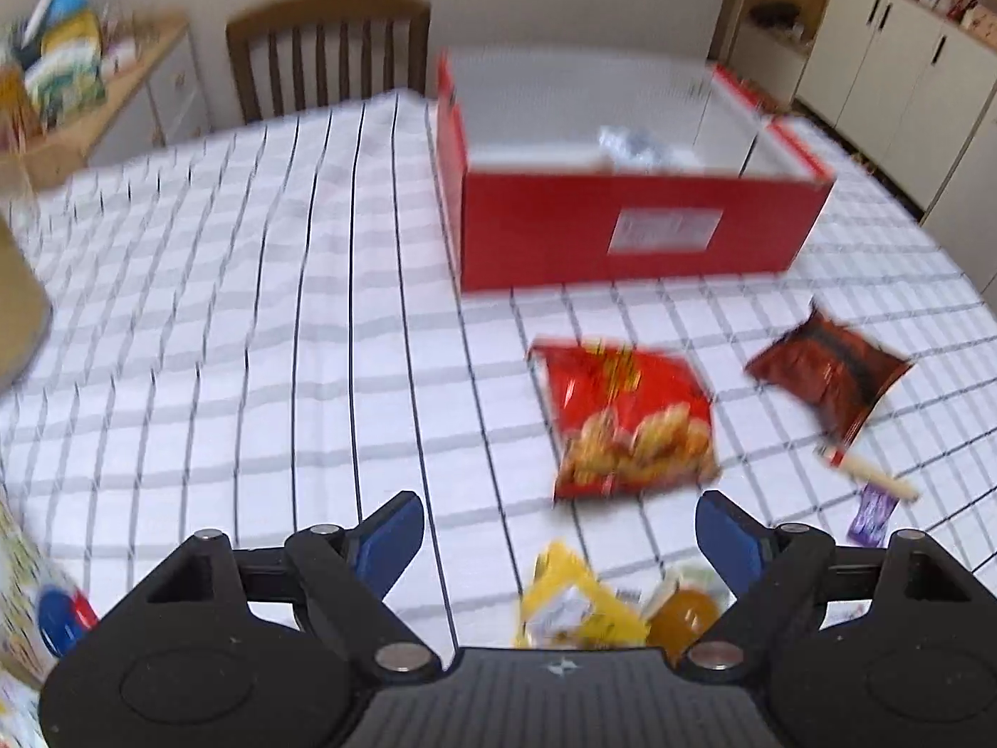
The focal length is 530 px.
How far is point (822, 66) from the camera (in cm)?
207.5
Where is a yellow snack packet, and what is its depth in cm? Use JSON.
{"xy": [567, 609], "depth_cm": 21.8}
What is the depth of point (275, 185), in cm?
42.3
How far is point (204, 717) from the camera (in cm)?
4.0
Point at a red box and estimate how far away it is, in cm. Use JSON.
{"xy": [540, 207], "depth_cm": 31.3}
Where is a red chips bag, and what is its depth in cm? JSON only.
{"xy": [631, 413], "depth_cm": 26.2}
